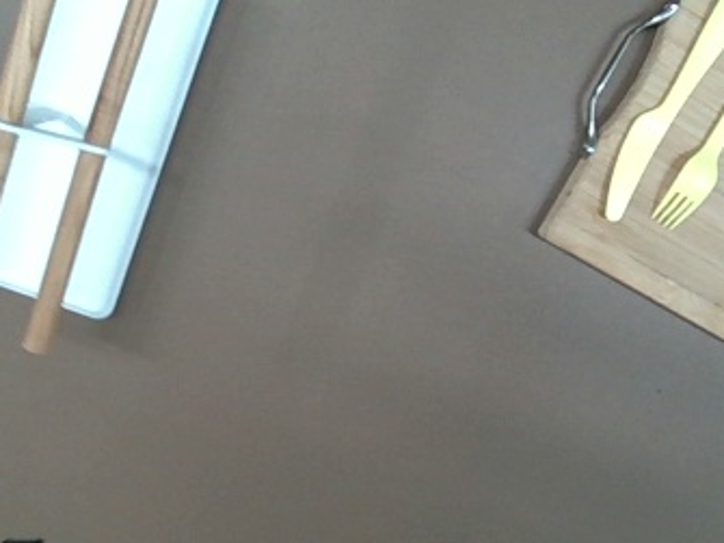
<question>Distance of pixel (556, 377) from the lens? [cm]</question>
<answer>approximately 61.2 centimetres</answer>
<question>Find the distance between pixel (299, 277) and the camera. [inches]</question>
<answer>approximately 22.7 inches</answer>
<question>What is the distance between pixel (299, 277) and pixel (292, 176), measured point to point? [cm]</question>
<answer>approximately 7.0 centimetres</answer>
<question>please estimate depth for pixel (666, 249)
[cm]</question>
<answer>approximately 58.8 centimetres</answer>
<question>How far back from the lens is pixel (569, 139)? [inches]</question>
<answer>approximately 22.7 inches</answer>
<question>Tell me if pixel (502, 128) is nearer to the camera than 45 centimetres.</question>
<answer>nope</answer>
